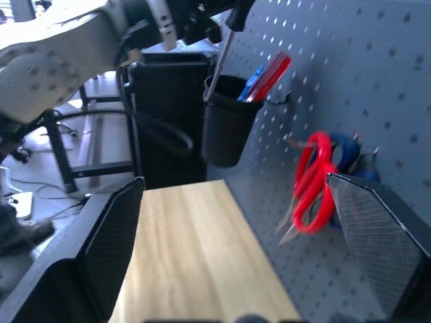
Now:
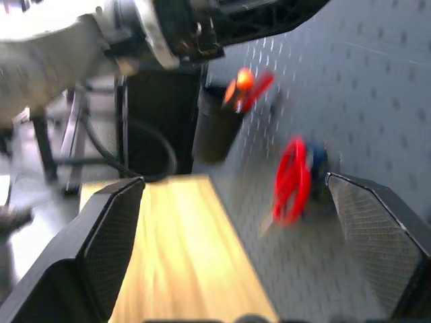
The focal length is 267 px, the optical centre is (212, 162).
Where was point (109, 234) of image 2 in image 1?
on the gripper
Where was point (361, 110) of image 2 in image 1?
[401, 87]
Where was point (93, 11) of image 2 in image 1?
moved
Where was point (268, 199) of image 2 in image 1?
[290, 200]
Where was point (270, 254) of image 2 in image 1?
[296, 262]
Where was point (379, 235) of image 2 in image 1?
on the gripper
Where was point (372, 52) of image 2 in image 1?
[412, 10]
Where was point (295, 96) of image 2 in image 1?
[314, 80]
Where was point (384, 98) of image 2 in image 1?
out of view
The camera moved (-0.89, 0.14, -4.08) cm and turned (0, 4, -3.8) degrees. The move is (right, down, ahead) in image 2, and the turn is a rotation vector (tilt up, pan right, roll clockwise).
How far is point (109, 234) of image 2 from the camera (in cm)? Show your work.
Match in image 1: it moves with the camera, so can't triangulate
Depth ~ 7.4 cm
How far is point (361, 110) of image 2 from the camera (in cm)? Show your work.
Match in image 1: (401, 87)
Lens distortion: small
With the camera's turn undone = (401, 87) rotated by (0, -4, 3.8) degrees = (379, 102)
Parallax in x = 379 - 361 = 18 px
Pixels from centre = 379 - 212 = 167 px
Depth = (focal length * move right - pixels from centre * move ahead) / parallax = (267 * (-0.89) - 167 * (-4.08)) / 18 = (-237.63 - (-681.36)) / 18 = 443.73 / 18 = 24.7 cm
